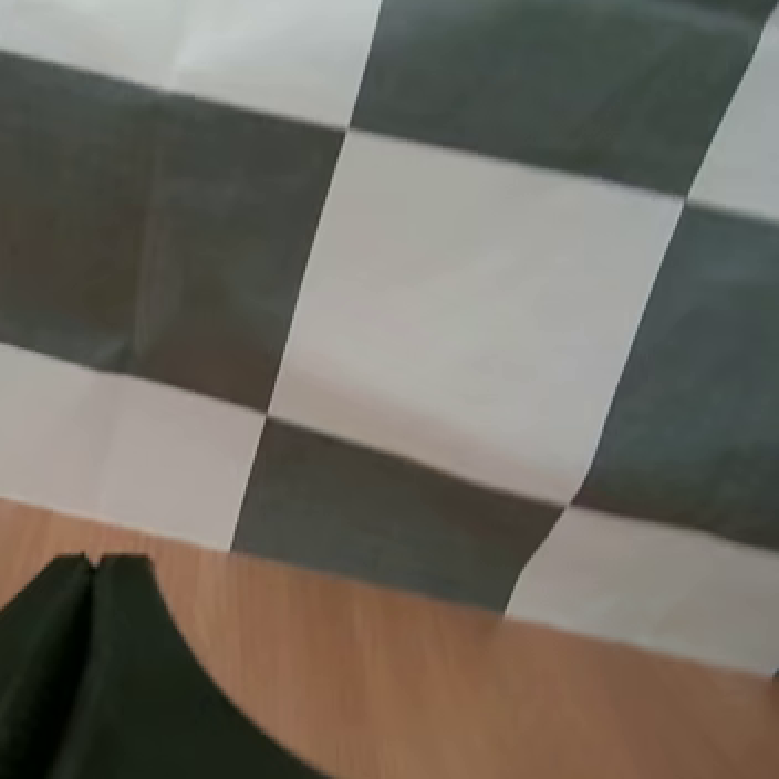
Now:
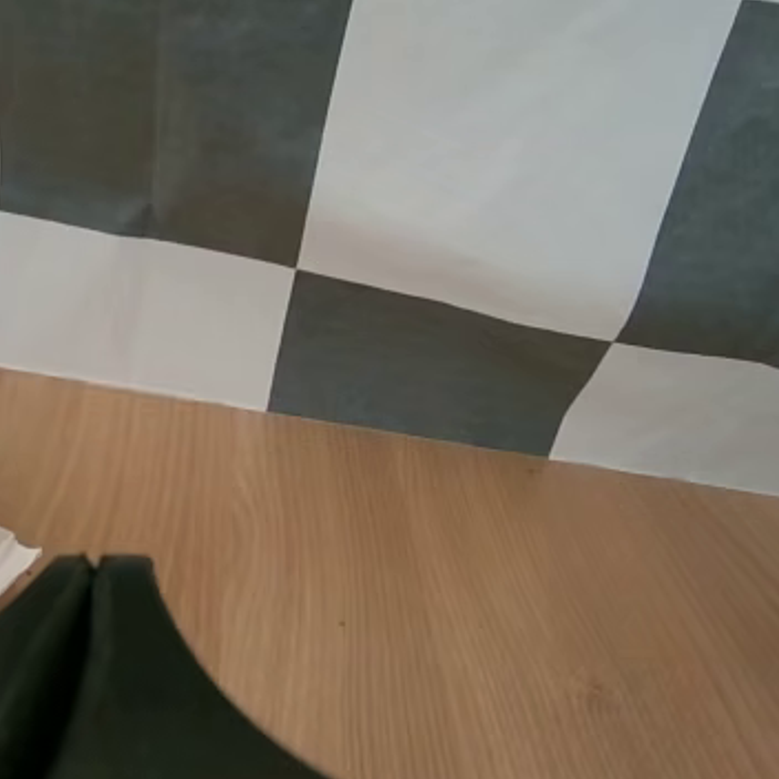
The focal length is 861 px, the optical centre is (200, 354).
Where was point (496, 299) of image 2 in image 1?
[457, 458]
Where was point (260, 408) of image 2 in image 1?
[223, 548]
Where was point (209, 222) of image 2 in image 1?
[185, 365]
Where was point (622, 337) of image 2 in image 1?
[577, 501]
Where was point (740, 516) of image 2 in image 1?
[689, 686]
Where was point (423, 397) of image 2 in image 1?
[383, 547]
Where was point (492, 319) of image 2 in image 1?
[452, 476]
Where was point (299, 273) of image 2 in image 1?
[270, 419]
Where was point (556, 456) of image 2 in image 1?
[511, 614]
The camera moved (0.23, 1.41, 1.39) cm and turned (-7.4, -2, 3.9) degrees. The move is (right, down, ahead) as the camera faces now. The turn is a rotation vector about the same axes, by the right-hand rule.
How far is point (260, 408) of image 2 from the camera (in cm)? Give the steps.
Match in image 1: (223, 548)
Lens distortion: small
With the camera's turn undone = (223, 548) rotated by (7.4, 2, -3.9) degrees = (262, 431)
Disparity in y = 431 - 408 = 23 px
Pixels from centre = 431 - 354 = 77 px
Depth = (focal length · move down - pixels from centre · move ahead) / disparity = (861 · 1.41 - 77 · 1.39) / 23 = (1214.01 - 107.03) / 23 = 1106.98 / 23 = 48.1 cm
